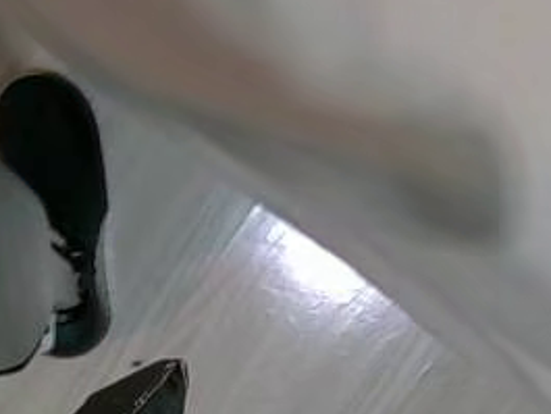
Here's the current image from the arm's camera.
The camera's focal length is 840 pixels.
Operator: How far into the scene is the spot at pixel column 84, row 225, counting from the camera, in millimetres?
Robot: 608 millimetres
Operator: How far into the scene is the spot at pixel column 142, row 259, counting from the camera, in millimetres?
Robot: 616 millimetres
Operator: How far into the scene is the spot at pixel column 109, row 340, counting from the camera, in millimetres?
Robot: 635 millimetres
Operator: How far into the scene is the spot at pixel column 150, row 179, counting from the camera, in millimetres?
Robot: 604 millimetres
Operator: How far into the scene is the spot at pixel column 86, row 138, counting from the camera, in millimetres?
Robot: 603 millimetres
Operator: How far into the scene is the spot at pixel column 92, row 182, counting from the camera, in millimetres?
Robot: 607 millimetres
